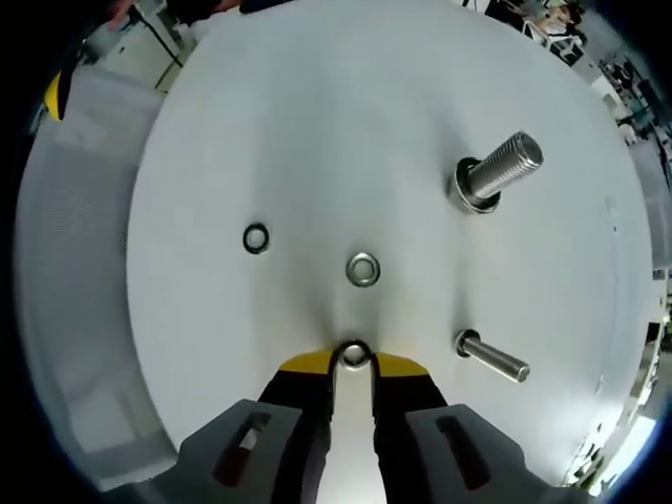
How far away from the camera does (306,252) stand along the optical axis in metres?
0.129

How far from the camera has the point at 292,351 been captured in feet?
0.407

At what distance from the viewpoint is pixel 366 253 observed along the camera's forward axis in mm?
128

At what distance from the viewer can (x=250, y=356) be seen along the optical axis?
0.405ft

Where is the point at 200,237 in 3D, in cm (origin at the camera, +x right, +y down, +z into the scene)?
(-9.9, -1.3, 12.9)

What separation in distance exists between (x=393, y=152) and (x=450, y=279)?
0.295 ft

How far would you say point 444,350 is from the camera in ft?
0.406

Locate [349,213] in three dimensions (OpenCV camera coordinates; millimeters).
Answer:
(3, -26, 130)

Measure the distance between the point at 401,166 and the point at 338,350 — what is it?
121mm

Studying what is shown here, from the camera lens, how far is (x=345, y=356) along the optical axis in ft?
0.405

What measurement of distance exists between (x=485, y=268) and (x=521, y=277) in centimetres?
3.8

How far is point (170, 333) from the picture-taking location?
0.124m

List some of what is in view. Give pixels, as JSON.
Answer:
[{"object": "shiny ring-shaped washer", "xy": [356, 354]}]

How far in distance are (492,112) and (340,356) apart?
9.32 inches

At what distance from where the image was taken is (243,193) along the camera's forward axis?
132 millimetres
